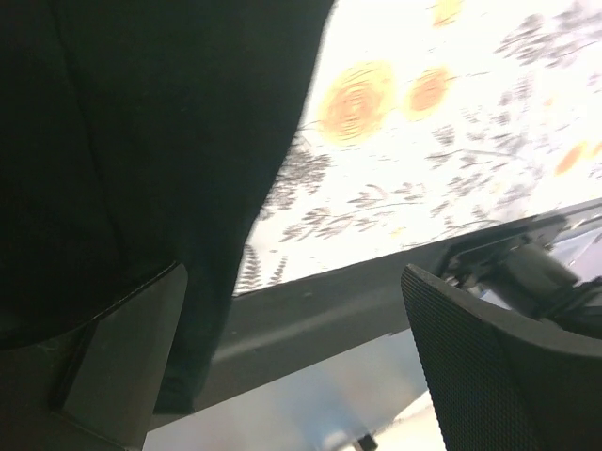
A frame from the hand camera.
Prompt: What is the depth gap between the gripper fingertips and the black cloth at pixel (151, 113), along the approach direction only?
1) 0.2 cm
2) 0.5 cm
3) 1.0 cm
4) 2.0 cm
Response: 4) 2.0 cm

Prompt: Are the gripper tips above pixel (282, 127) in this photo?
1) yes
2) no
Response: 2) no

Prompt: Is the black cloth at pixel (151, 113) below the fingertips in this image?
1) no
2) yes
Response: 1) no

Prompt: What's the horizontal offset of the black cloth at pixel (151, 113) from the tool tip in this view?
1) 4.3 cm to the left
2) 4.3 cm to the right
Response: 1) 4.3 cm to the left

